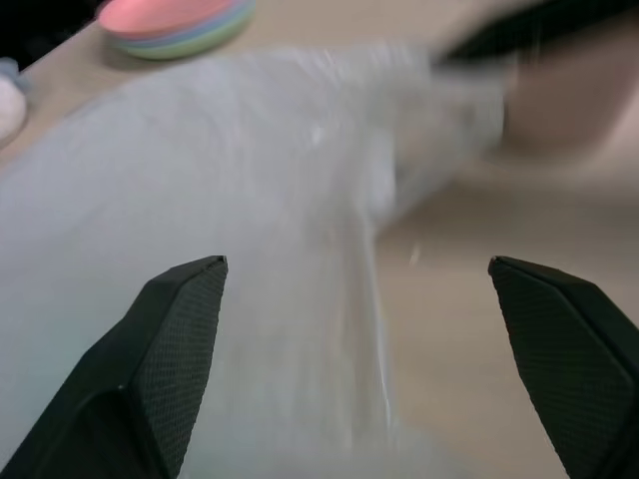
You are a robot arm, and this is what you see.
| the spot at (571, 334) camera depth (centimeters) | 6.9 |
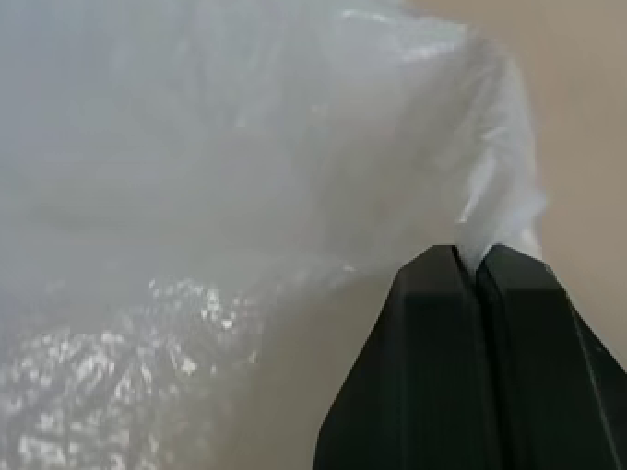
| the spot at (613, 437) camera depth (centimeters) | 5.8 |
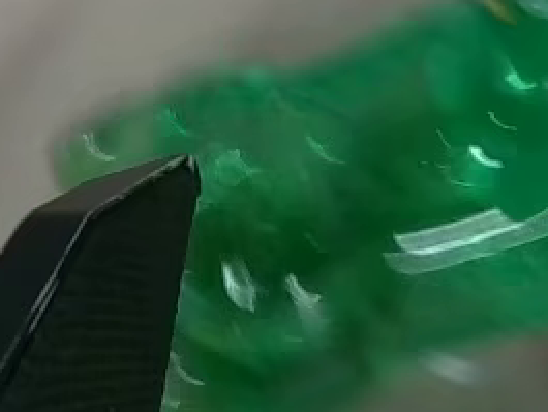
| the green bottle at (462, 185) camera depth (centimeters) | 11.8 |
